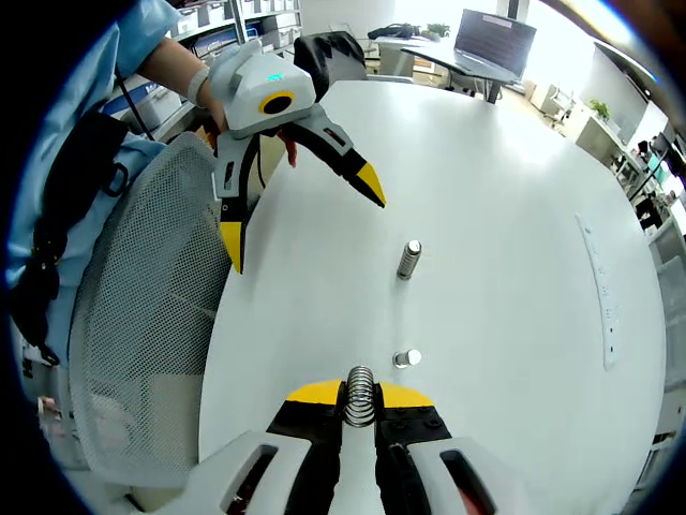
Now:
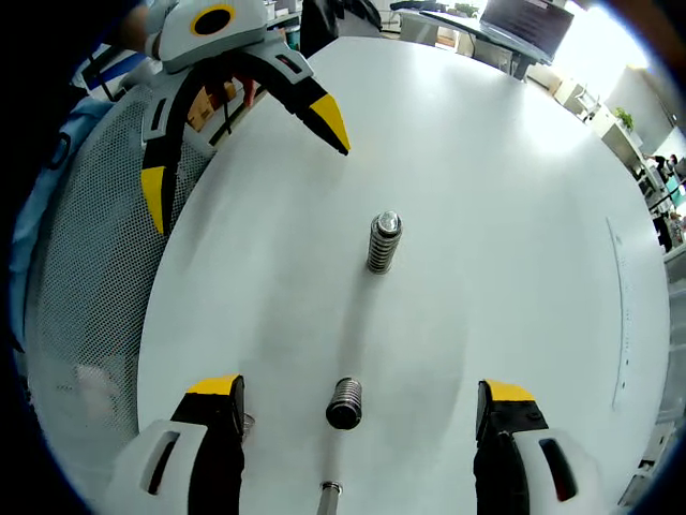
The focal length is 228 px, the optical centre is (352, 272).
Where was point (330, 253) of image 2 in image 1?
[369, 273]
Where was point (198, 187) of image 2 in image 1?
[248, 227]
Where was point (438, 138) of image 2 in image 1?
[435, 176]
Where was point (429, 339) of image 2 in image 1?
[445, 325]
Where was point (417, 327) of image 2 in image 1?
[436, 317]
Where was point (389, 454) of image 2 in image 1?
hidden
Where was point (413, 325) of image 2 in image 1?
[433, 316]
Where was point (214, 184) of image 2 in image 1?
[263, 225]
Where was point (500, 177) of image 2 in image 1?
[485, 200]
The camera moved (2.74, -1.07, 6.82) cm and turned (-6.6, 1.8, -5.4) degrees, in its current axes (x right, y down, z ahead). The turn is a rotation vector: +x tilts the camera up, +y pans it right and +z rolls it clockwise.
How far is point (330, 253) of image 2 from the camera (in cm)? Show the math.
Match in image 1: (369, 273)
Lens distortion: small
With the camera's turn undone = (369, 273) rotated by (6.6, -1.8, 5.4) degrees = (363, 248)
Disparity in x = 363 - 330 = 33 px
Pixels from centre = 363 - 352 = 11 px
Depth = (focal length · move right - pixels from centre · move ahead) / disparity = (228 · 2.74 - 11 · 6.82) / 33 = (624.72 - 75.02) / 33 = 549.7 / 33 = 16.7 cm
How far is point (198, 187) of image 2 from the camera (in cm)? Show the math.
Match in image 1: (248, 227)
Lens distortion: too large to triangulate
Estimated depth ≈ 19.0 cm
